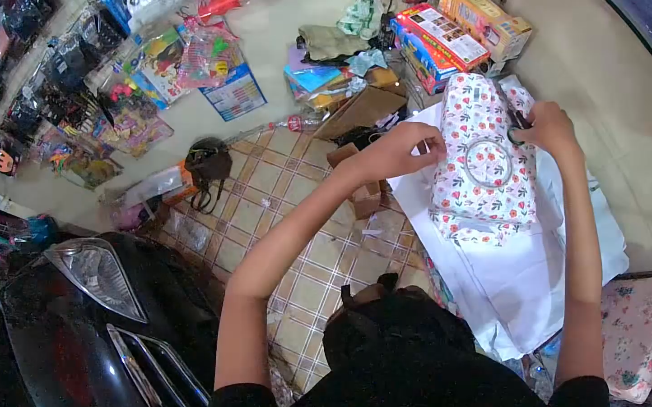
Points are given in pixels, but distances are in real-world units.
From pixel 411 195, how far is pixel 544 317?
0.348 m

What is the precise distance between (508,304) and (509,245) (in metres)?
0.108

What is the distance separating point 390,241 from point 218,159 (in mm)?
1116

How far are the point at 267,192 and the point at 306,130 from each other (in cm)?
42.8

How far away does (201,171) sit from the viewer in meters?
1.546

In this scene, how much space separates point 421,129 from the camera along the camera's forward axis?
1.099 ft

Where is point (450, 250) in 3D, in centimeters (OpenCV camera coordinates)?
(21.6, 8.4, 44.8)

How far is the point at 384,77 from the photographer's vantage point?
1.061 m

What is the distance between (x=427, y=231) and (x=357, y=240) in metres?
0.956

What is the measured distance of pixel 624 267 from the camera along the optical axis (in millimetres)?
282

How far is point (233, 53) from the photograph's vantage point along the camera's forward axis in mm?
952

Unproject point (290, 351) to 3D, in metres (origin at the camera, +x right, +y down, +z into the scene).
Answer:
(-0.216, 0.781, 1.318)

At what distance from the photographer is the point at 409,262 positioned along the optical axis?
1.384 metres

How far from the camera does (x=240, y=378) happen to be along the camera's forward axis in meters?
0.229

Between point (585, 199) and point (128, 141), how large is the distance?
1700 millimetres

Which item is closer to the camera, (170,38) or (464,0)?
(464,0)

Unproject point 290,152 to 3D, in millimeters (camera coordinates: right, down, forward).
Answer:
(-214, -296, 1605)

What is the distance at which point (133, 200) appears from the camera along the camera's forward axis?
143.5 cm

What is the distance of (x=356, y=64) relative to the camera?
1.003 m

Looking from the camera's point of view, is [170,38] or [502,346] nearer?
[502,346]
